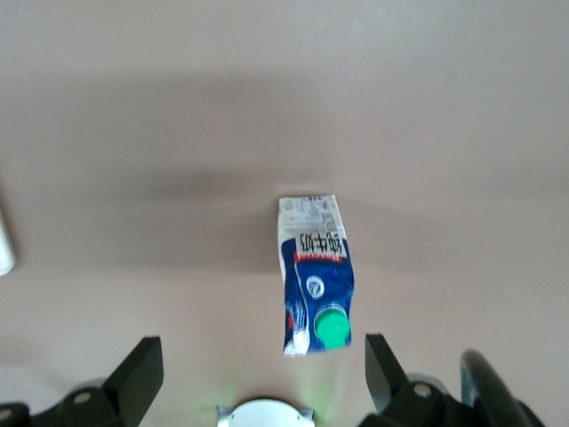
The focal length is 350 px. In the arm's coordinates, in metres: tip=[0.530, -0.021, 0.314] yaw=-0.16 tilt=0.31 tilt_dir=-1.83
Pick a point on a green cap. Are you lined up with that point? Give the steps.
Green cap: pixel (332, 324)
Going straight down, the gripper lands at: (282, 160)
Gap right in the image ≈ 0.047 m
Gap up in the image ≈ -0.086 m
Image right, in the arm's axes = (cos(yaw), sin(yaw)) = (cos(-0.16), sin(-0.16)) = (0.987, -0.159)
Image up, in the arm's axes = (-sin(yaw), cos(yaw)) = (0.159, 0.987)
Move = gap right × image right + gap up × image up = 0.047 × (0.987, -0.159) + (-0.086) × (0.159, 0.987) = (0.033, -0.092) m
Goal = tip + move = (0.530, -0.021) + (0.033, -0.092) = (0.563, -0.113) m
Distance to move = √(0.033² + (-0.092)²) = 0.098 m
Lined up (within 0.02 m)? 0.098 ≥ 0.02, so no
